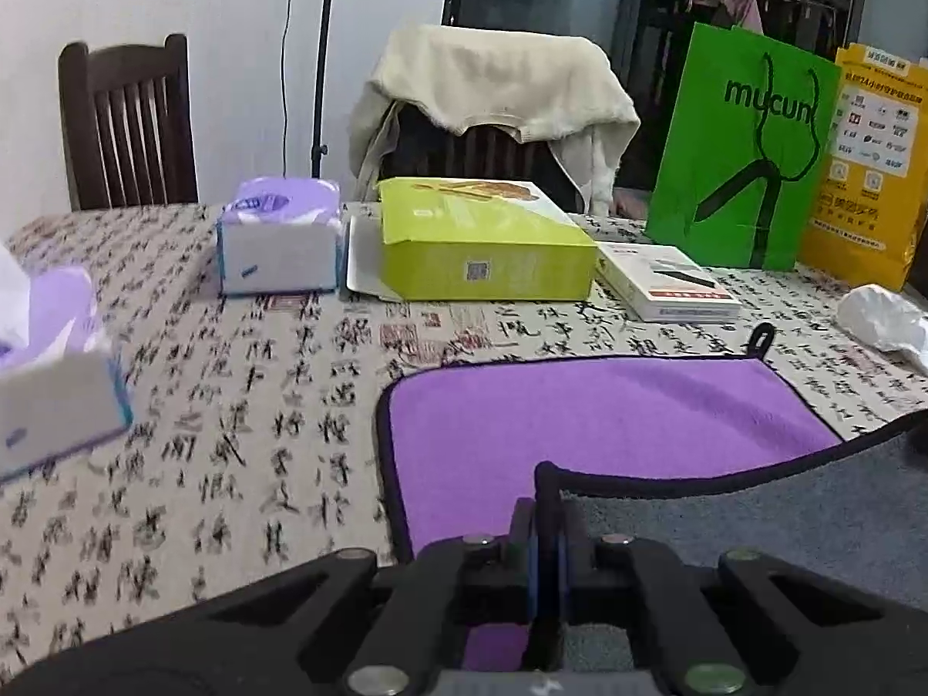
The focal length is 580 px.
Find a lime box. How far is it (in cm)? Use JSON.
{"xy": [475, 243], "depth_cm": 42.4}
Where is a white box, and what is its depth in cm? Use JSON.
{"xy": [668, 294], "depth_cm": 47.0}
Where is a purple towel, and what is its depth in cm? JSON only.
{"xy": [599, 421], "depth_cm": 32.8}
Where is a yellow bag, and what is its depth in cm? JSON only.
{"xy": [884, 166], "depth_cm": 58.9}
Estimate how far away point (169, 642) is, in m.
0.056
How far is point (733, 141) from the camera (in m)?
0.556
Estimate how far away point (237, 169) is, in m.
1.299
